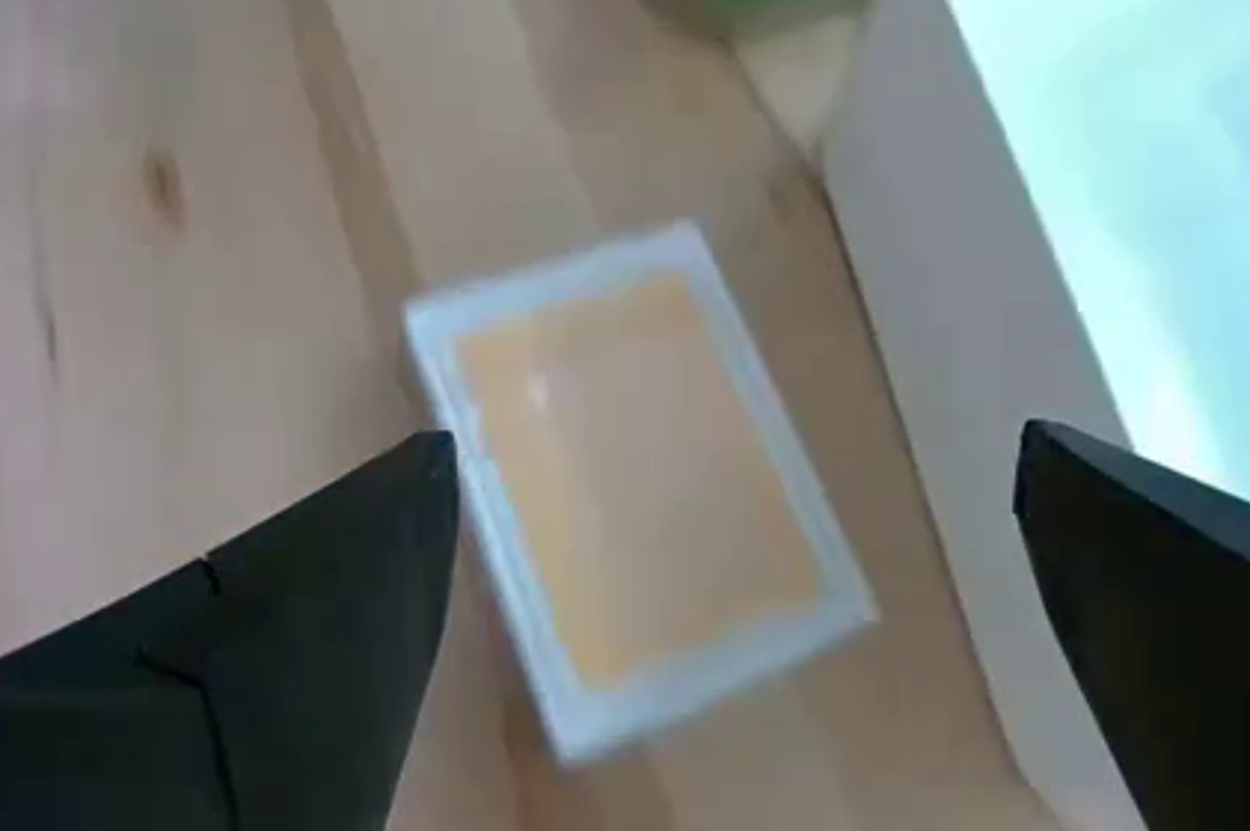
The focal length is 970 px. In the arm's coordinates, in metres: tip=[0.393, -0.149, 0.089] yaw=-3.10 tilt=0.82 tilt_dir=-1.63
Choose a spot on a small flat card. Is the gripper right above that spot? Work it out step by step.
Small flat card: pixel (636, 482)
Where the gripper would land: (673, 604)
Error right in the picture ≈ -0.007 m
Error up in the picture ≈ 0.022 m
Picture right, in the arm's axes = (cos(yaw), sin(yaw)) = (cos(-3.10), sin(-3.10)) = (-0.999, -0.042)
Picture up, in the arm's axes = (-sin(yaw), cos(yaw)) = (0.042, -0.999)
Move = error right × picture right + error up × picture up = -0.007 × (-0.999, -0.042) + 0.022 × (0.042, -0.999) = (0.008, -0.022) m
New position = tip + move = (0.393, -0.149) + (0.008, -0.022) = (0.401, -0.171) m
Distance to move = √(0.008² + (-0.022)²) = 0.023 m
Lined up (within 0.02 m)? 0.023 ≥ 0.02, so no
